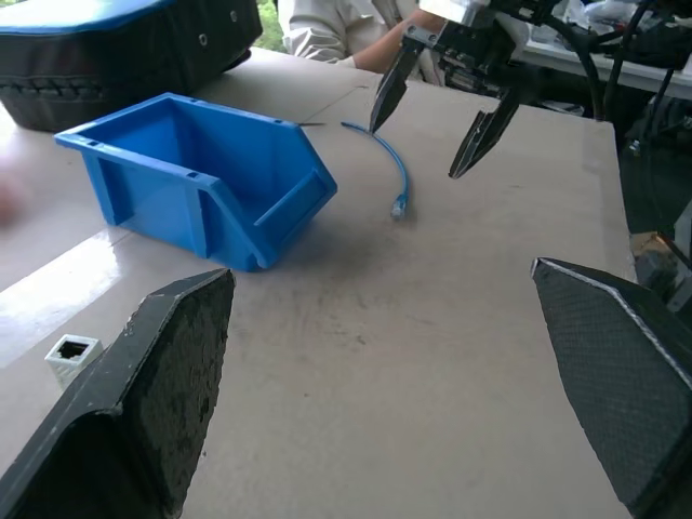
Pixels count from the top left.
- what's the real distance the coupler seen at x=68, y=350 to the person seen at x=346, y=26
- approx 40.8 inches
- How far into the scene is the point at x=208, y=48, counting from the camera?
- I'd say 21.2 inches.
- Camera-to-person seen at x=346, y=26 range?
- I'd say 40.6 inches.
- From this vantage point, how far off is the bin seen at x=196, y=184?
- That's 10.3 inches.
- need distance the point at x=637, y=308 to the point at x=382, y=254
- It comes to 11.4 inches.
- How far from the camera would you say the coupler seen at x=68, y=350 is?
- It's 8.3 inches away.
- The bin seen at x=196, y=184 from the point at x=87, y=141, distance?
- That's roughly 4.0 inches.
